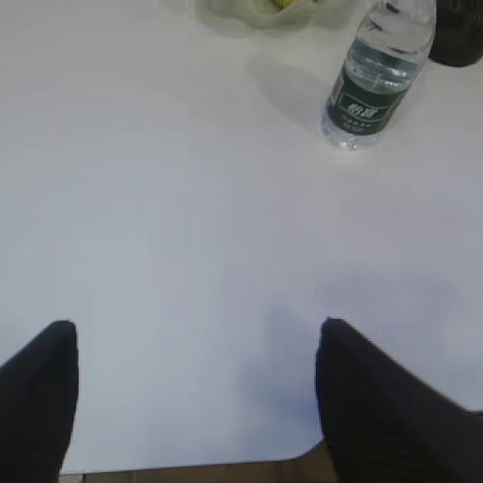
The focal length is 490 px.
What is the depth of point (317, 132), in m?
0.481
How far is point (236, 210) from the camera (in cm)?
43.8
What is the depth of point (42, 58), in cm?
51.1
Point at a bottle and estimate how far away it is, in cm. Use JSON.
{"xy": [387, 52], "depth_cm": 38.4}
